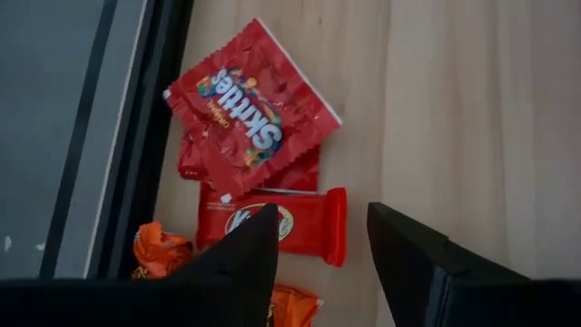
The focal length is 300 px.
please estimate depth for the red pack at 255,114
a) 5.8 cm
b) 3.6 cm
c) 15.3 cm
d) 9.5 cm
c) 15.3 cm
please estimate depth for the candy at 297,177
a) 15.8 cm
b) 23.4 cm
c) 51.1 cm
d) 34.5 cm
a) 15.8 cm
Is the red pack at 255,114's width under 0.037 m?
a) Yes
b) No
b) No
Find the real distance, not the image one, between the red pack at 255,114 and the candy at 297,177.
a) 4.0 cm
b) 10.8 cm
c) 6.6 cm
a) 4.0 cm
